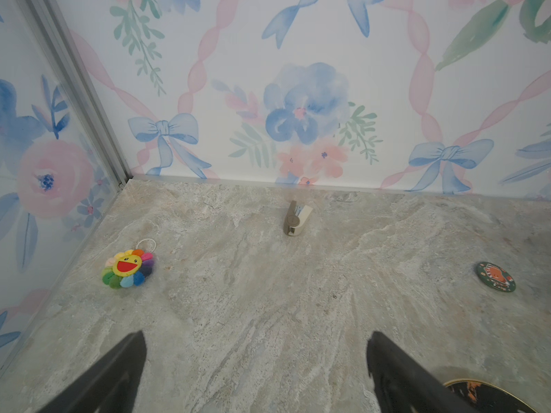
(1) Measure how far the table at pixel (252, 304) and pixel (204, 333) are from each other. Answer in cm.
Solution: 7.3
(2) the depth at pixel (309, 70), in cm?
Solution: 38.8
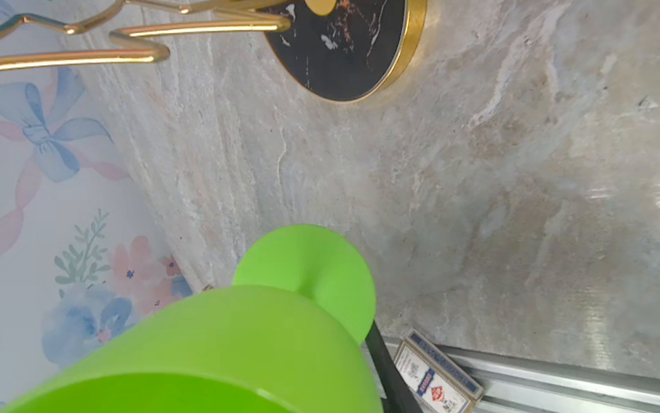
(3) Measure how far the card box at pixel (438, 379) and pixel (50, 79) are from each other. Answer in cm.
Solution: 71.0
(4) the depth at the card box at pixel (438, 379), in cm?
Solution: 42.0
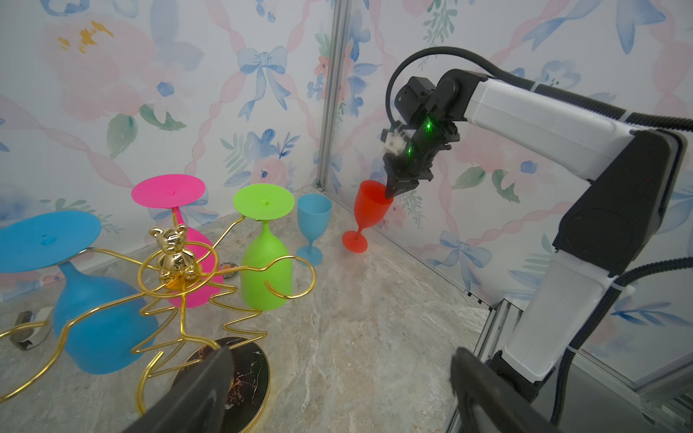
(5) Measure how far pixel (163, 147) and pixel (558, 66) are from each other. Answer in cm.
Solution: 82.5
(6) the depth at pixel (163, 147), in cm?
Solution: 55.5
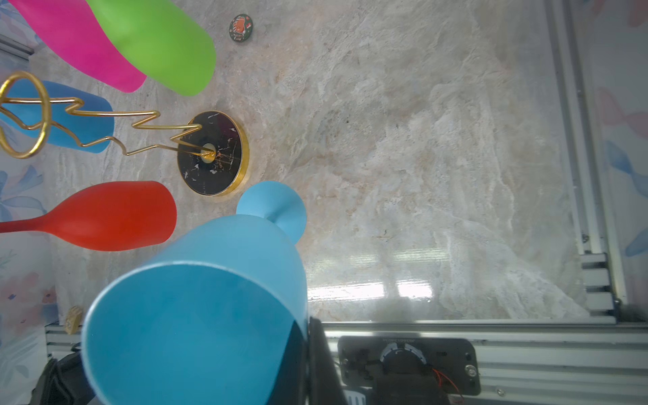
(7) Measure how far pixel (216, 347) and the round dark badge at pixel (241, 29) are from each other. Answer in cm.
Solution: 49.6
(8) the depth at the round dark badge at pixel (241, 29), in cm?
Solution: 43.0
